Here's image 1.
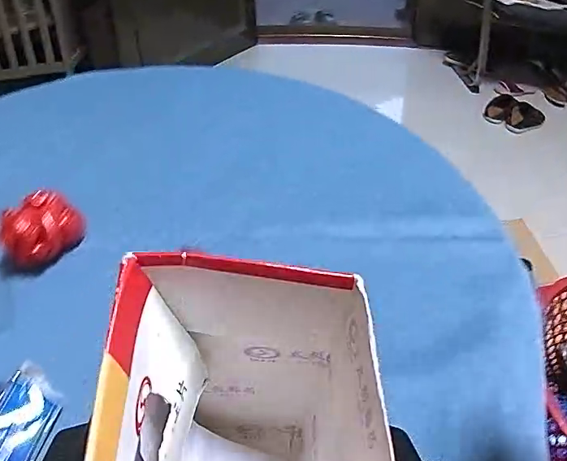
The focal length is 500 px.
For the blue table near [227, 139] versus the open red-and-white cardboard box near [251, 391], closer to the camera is the open red-and-white cardboard box.
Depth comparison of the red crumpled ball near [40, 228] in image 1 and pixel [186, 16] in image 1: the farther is pixel [186, 16] in image 1.
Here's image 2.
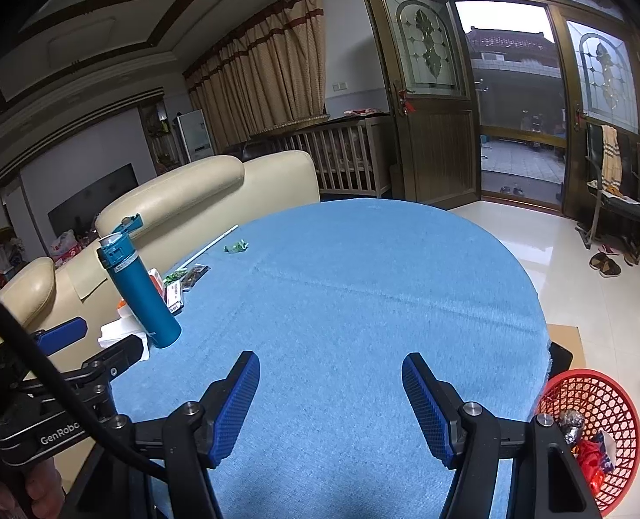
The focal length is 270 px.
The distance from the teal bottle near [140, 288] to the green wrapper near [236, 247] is 0.35 meters.
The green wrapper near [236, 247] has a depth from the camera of 0.69 meters.
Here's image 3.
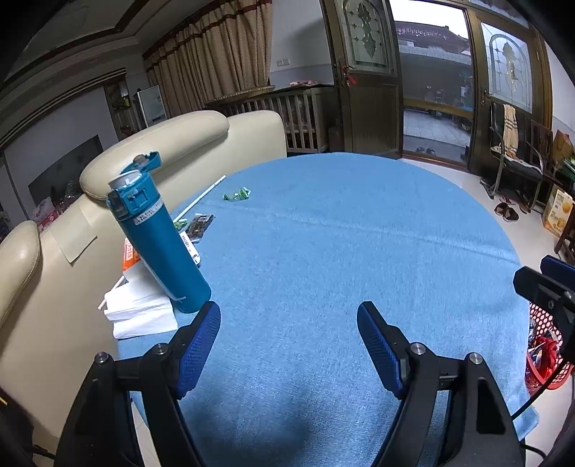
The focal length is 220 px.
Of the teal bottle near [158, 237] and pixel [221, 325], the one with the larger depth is pixel [221, 325].
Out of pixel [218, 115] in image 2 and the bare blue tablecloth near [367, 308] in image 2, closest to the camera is the bare blue tablecloth near [367, 308] in image 2.
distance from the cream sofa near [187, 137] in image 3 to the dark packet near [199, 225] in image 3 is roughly 0.30 meters
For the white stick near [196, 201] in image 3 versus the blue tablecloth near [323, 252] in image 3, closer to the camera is the blue tablecloth.
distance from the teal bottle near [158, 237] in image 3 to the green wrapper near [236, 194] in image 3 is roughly 0.36 meters
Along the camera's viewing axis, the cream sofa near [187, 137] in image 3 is 0.55 meters out.
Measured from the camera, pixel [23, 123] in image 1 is 0.62 meters away.
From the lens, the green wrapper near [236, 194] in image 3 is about 0.56 meters away.
